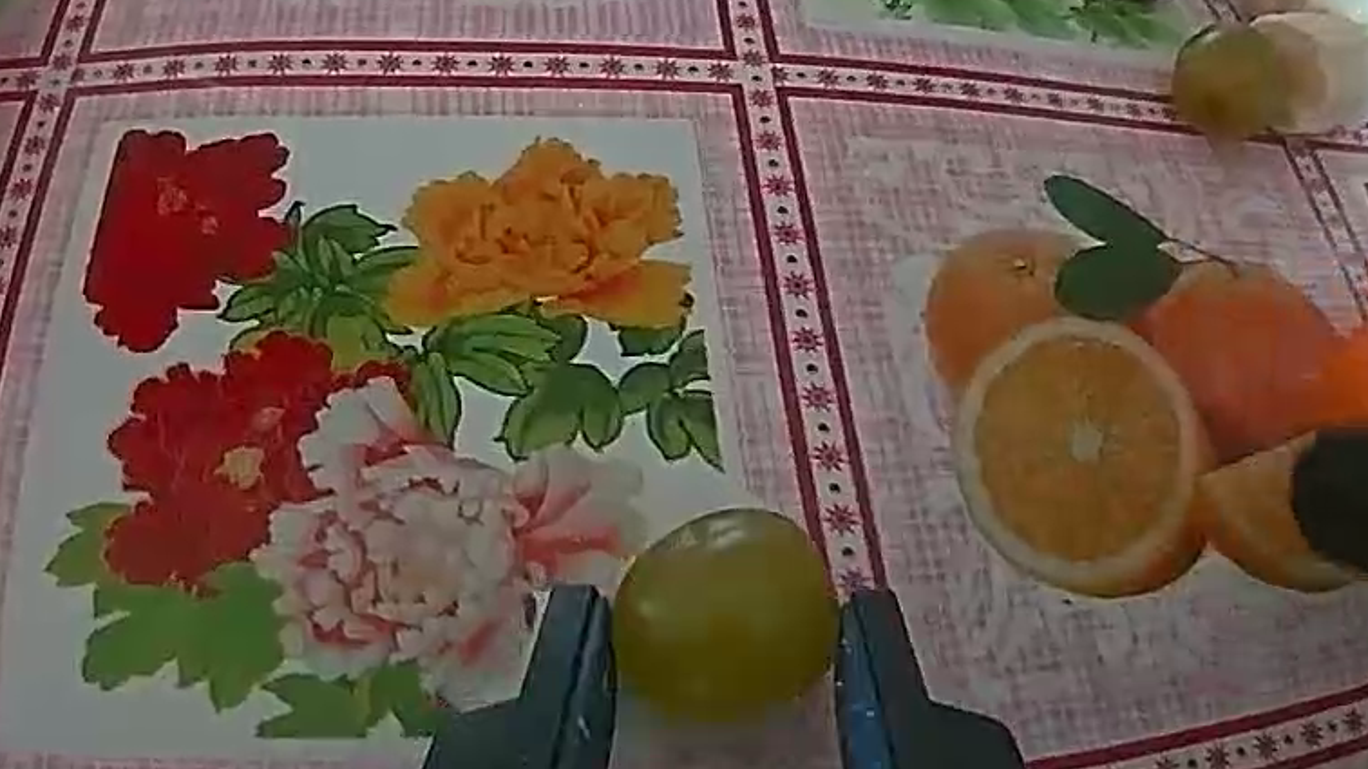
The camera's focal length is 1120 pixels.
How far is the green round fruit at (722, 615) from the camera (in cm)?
12.3
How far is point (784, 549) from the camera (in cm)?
12.1
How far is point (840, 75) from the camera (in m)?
0.194
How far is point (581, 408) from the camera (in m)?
0.148
